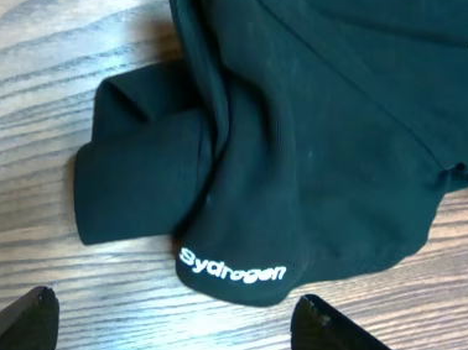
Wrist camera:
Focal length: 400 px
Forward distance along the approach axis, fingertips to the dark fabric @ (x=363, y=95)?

12.7 cm in the pointing direction.

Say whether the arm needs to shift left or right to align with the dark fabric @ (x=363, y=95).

From what I can see, right.

